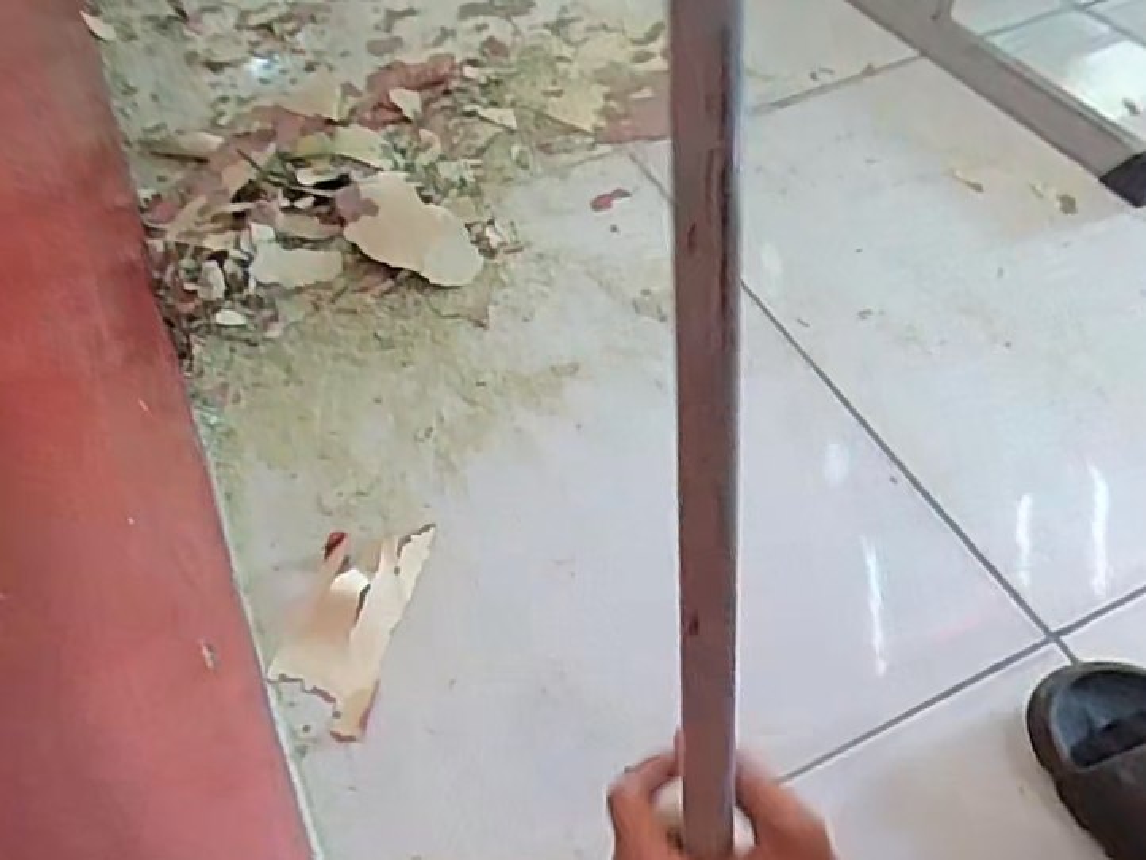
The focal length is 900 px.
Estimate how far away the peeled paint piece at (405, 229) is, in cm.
81.2
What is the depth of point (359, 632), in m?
0.595
